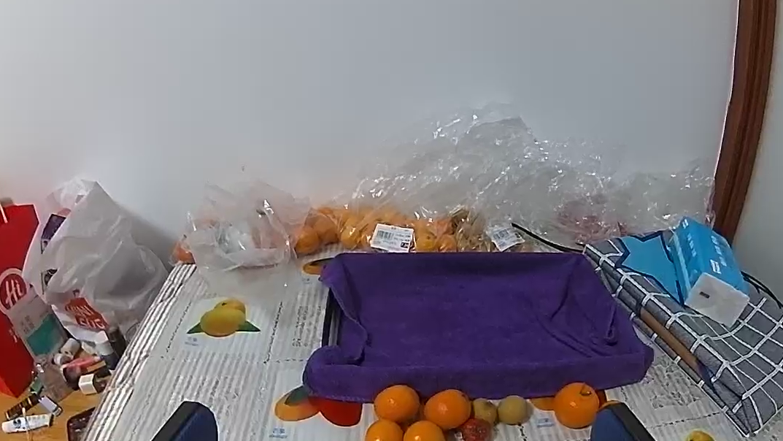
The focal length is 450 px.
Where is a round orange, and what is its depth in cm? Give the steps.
Pixel: (447, 408)
Opposite edges: (425, 409), (471, 409)
Size in pixels = 471 - 425 = 46 px
True size ≈ 4.0 cm
Depth = focal length · true size / size in pixels = 450 · 4.0 / 46 = 39.1 cm
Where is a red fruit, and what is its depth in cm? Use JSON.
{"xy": [476, 431], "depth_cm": 36.5}
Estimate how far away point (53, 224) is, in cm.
54.8
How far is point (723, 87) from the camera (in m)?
0.621
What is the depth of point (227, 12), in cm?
53.8
